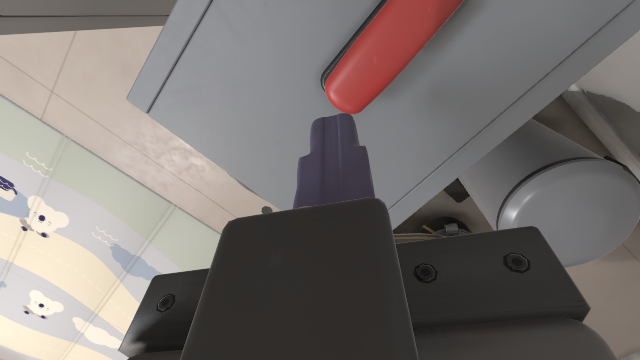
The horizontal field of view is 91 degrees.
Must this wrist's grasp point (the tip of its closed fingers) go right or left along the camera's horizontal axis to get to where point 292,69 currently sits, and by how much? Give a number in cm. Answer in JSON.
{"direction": "left", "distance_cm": 3.1}

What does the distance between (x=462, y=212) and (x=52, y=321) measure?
1820 millimetres

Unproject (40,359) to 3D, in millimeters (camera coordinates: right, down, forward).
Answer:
(-1412, 907, 1593)

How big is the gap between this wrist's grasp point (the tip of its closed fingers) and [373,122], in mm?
131

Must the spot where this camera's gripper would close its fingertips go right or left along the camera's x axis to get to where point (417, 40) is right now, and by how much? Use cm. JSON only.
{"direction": "right", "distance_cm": 5.2}

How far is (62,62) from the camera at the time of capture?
895 millimetres

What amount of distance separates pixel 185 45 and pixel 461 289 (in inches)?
10.86

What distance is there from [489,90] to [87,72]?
3.472 feet

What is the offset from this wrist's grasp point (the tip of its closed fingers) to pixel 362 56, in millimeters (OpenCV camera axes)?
(18, -58, 42)

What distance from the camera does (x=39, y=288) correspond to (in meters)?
1.343

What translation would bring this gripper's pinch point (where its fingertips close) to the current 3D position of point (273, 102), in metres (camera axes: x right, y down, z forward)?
(-0.049, -0.048, 0.119)

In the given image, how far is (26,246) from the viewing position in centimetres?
123.3

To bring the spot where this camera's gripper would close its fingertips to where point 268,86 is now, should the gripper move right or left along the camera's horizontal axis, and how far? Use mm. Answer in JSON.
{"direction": "left", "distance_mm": 53}

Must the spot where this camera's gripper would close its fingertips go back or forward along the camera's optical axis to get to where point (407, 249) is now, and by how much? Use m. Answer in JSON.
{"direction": "back", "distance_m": 0.085}

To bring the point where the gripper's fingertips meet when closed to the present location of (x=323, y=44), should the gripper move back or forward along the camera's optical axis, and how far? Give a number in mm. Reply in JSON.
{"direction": "forward", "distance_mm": 95}

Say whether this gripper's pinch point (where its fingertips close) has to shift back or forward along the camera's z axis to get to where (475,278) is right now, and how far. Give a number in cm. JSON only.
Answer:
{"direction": "back", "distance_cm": 9.4}

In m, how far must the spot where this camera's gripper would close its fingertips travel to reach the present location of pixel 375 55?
0.076

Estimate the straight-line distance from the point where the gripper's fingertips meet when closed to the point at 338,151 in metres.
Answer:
0.034

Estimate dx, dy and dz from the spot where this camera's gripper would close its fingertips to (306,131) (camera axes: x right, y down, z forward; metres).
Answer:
(-0.021, -0.024, 0.130)

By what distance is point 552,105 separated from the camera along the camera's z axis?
0.853m
